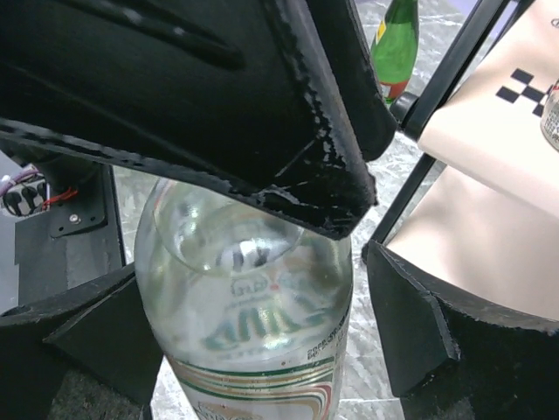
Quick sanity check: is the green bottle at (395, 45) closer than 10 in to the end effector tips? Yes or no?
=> no
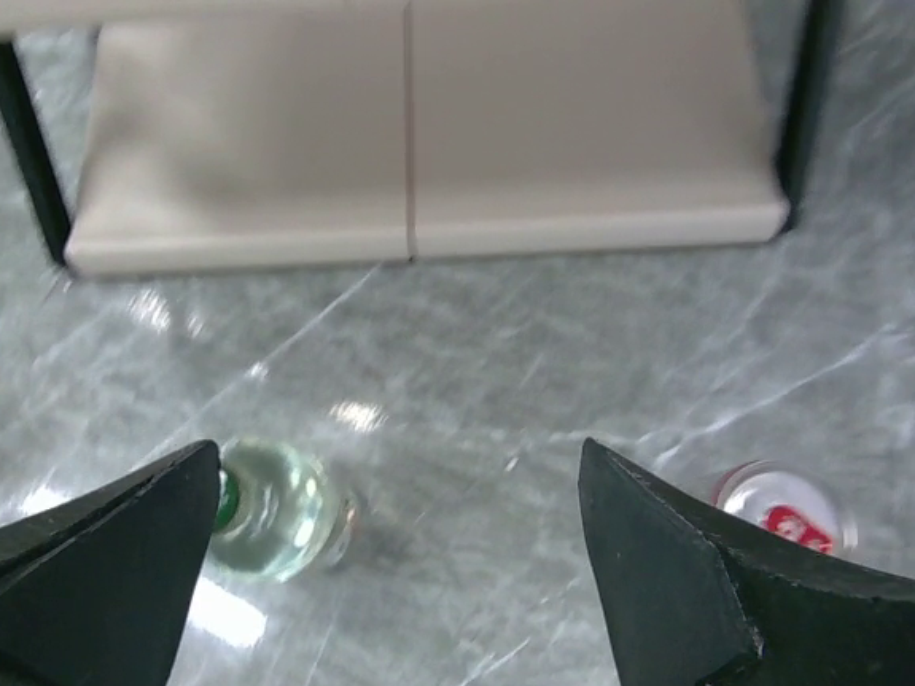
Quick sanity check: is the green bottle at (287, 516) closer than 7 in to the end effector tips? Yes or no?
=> yes
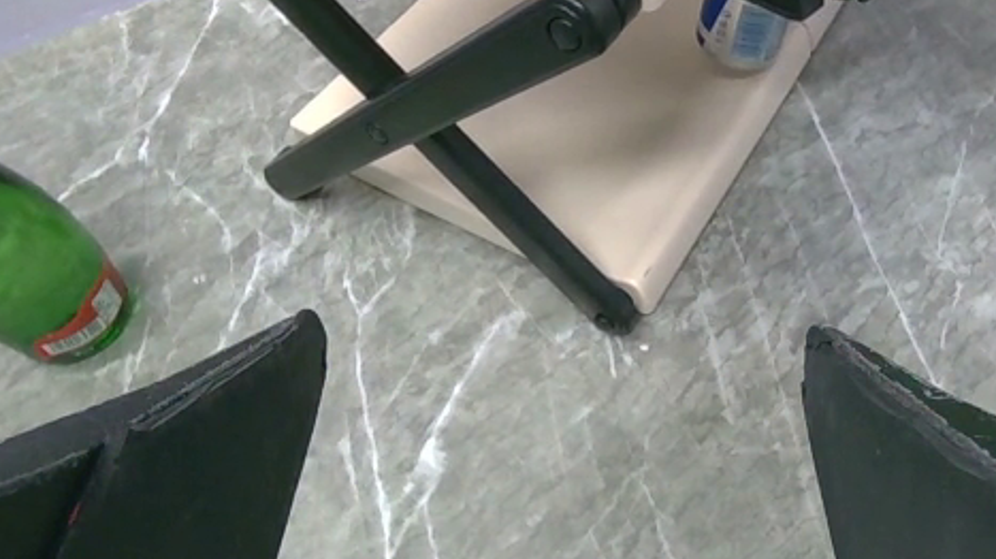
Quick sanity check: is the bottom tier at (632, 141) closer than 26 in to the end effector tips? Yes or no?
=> yes
